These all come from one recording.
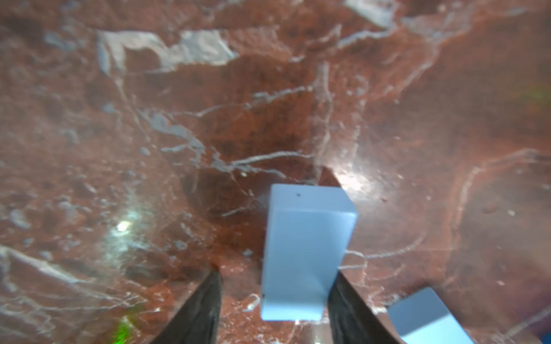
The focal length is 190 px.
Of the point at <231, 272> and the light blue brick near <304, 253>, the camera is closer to the light blue brick near <304, 253>.
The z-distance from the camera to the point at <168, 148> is 6.6 cm.
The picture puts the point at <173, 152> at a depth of 6.7 cm.
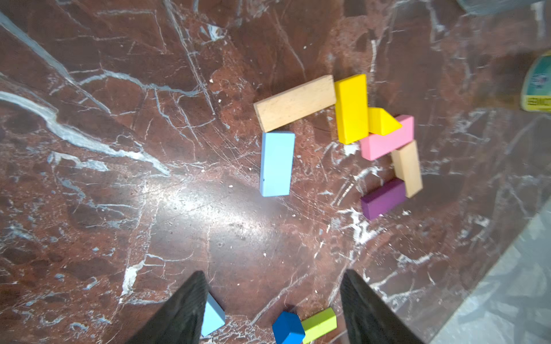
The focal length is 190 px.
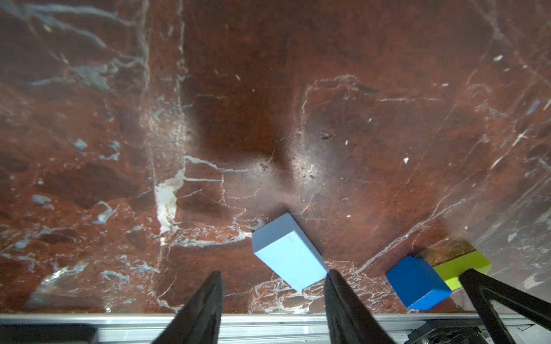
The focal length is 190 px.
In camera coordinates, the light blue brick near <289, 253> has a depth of 12.3 cm.
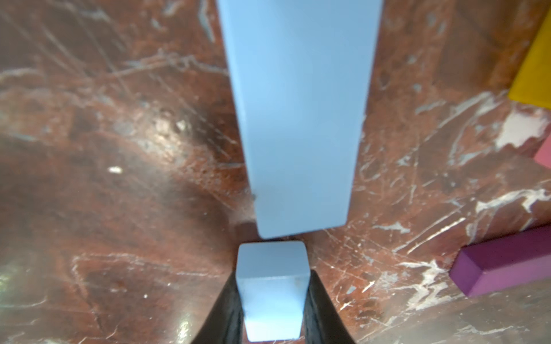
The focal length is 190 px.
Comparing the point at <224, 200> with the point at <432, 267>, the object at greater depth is the point at <432, 267>.
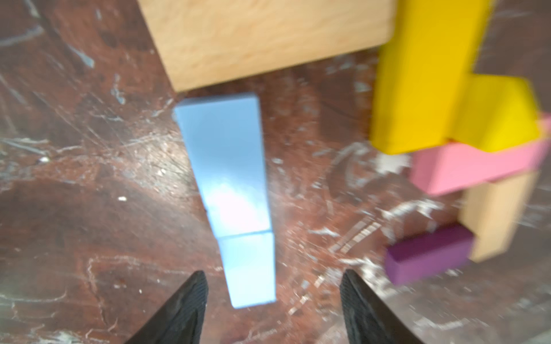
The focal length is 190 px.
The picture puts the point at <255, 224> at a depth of 9.5 cm.
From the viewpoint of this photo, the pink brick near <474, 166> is 10.0 cm away.
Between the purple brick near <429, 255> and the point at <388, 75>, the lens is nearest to the point at <388, 75>.
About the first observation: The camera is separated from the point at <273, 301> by 8.4 cm.
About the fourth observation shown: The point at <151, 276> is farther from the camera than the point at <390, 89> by 3.2 cm.
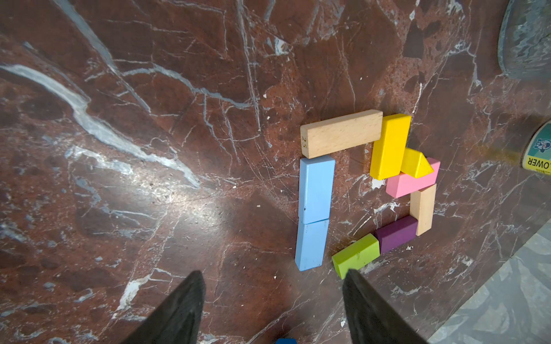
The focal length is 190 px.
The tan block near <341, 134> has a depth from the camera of 16.7 cm.
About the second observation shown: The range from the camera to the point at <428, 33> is 20.9 cm.
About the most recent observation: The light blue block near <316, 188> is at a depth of 18.0 cm.
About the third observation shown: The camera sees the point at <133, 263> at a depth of 12.5 cm.
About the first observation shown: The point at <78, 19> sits 5.0 cm from the camera.
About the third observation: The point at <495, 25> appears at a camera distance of 8.6 cm.
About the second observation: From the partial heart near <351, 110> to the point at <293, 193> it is 10.4 cm.
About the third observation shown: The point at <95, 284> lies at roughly 12.9 cm from the camera.
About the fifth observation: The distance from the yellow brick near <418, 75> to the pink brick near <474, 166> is 6.4 cm.
